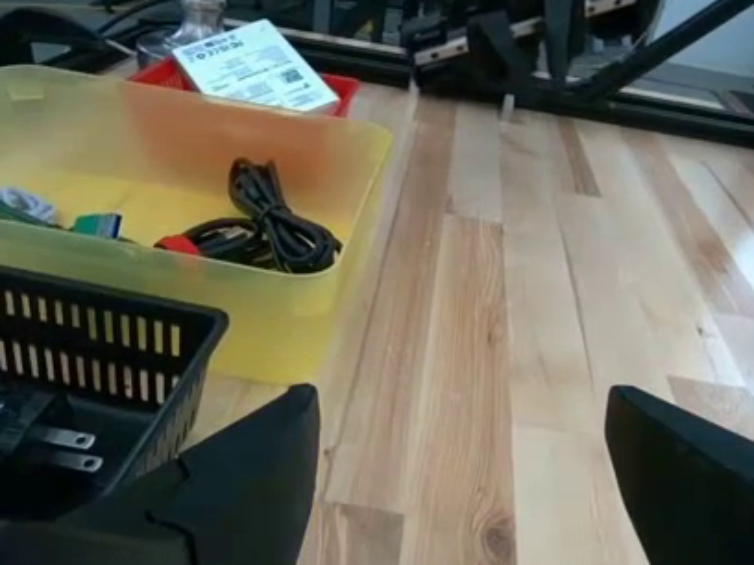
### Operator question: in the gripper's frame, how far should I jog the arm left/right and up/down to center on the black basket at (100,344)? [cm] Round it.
It's 14 cm left and 4 cm down.

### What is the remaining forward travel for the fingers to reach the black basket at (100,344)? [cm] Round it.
Close to 13 cm.

